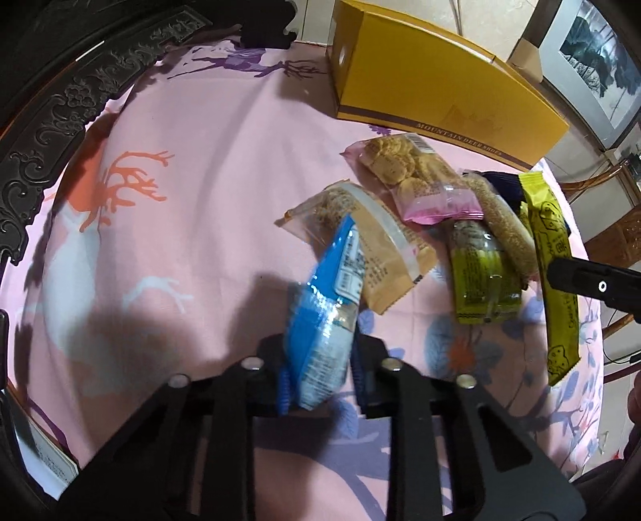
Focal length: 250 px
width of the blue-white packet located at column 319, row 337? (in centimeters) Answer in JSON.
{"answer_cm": 2.3}
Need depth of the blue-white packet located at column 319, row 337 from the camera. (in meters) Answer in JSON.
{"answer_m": 0.079}
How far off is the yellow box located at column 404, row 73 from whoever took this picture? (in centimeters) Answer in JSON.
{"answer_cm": 17.1}
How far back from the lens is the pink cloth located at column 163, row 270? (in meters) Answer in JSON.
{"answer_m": 0.126}
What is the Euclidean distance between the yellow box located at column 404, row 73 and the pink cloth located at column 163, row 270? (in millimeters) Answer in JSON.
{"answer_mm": 249}
